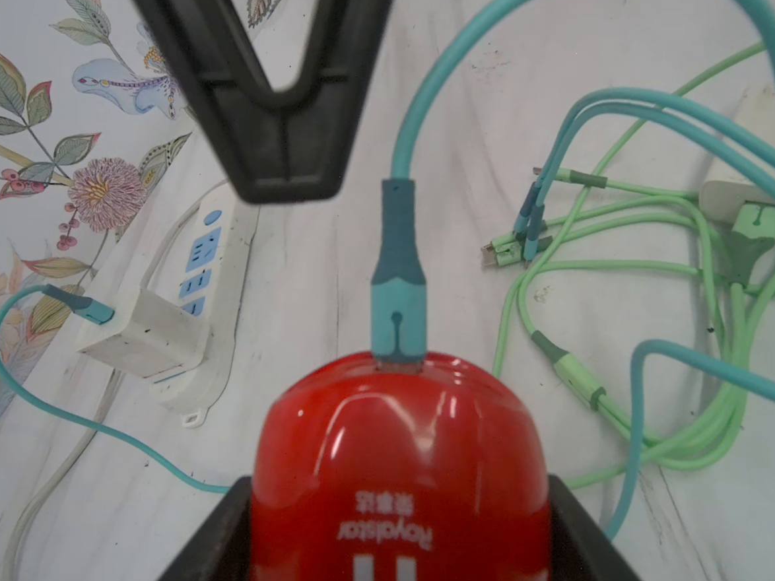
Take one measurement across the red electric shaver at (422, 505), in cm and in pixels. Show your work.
Real size ≈ 4.9 cm
Opposite edges: (251, 505), (548, 505)
Apparent size = 548 - 251 = 297 px
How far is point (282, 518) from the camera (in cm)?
6.7
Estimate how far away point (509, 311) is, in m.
0.235
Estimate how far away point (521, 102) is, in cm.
31.3
